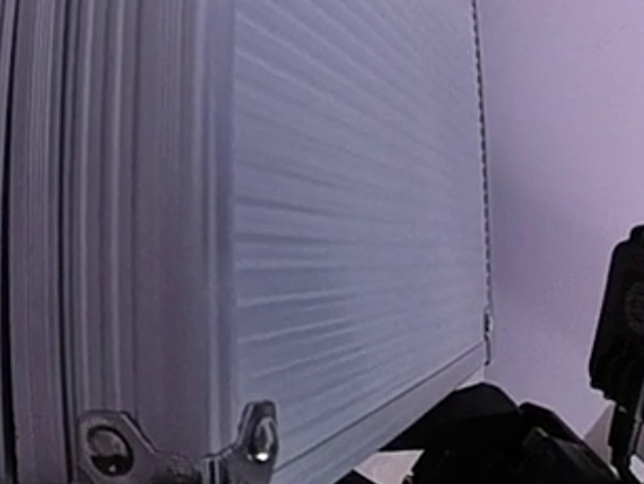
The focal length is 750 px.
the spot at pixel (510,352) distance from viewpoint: 28.3 in
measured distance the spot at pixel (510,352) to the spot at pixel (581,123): 9.2 in
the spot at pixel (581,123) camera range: 26.7 in
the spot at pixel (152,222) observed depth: 3.4 in
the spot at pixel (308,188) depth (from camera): 4.7 in
